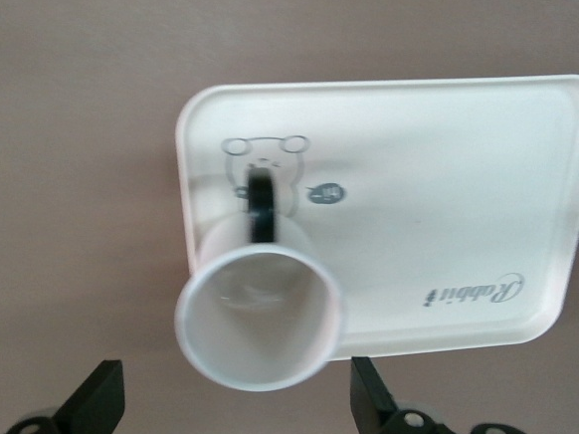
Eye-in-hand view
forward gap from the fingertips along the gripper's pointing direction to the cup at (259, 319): 13 centimetres
